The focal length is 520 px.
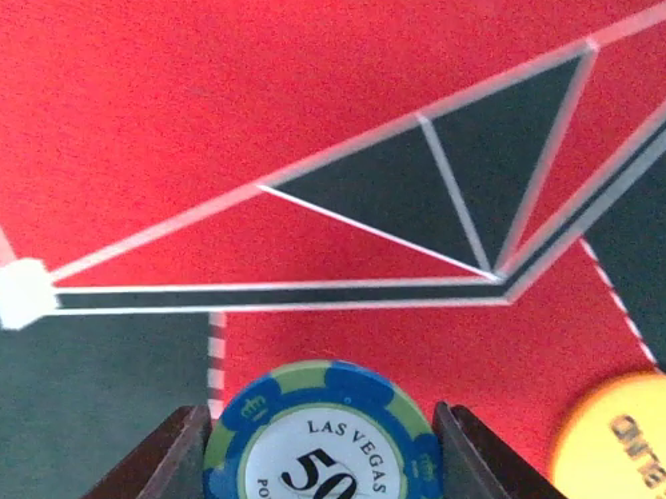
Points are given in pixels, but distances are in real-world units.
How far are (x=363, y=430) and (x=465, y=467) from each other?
1.7 cm

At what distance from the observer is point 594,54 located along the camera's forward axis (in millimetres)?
122

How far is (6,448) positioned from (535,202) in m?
0.14

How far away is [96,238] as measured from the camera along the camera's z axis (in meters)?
0.12

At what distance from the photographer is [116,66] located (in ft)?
0.37

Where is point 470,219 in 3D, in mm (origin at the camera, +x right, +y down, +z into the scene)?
(32, -7, 124)

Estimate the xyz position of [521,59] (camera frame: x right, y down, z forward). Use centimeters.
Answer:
(4.3, -4.4, 12.0)

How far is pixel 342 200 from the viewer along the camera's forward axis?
0.12 m

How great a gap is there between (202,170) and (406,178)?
4.7 cm

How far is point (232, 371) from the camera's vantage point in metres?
0.12

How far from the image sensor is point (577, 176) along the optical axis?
124 millimetres

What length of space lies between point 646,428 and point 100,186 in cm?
14.2

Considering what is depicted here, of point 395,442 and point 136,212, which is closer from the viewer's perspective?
point 395,442

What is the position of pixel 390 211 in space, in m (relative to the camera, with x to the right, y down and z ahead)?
(0.013, -0.009, 0.122)

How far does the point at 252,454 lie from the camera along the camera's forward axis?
0.08 metres

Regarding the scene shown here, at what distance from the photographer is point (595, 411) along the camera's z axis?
12.8 cm

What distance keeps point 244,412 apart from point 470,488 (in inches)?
1.39

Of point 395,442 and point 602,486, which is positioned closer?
point 395,442

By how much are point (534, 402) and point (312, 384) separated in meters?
0.07

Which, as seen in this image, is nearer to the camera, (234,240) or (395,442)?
(395,442)

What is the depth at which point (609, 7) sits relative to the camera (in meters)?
0.12
